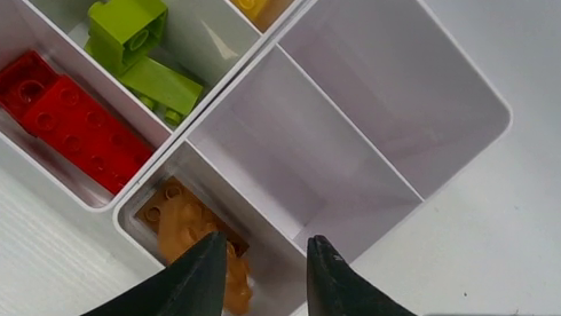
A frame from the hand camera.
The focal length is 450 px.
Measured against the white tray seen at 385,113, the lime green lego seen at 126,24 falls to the left in the image.
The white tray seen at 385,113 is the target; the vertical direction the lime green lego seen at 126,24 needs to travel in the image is down.
